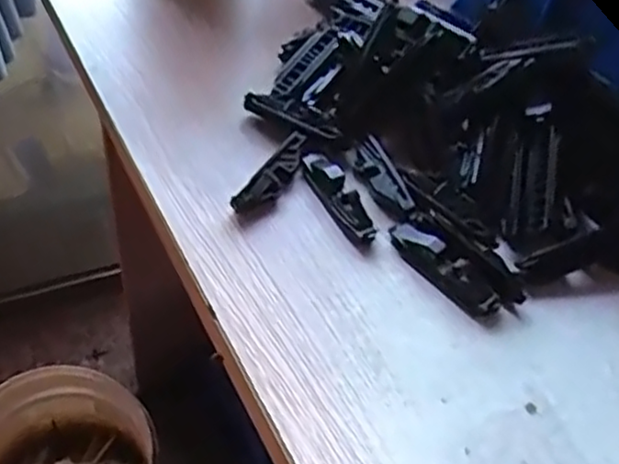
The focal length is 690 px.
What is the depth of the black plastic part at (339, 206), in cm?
46.4
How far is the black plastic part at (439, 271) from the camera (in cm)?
43.6
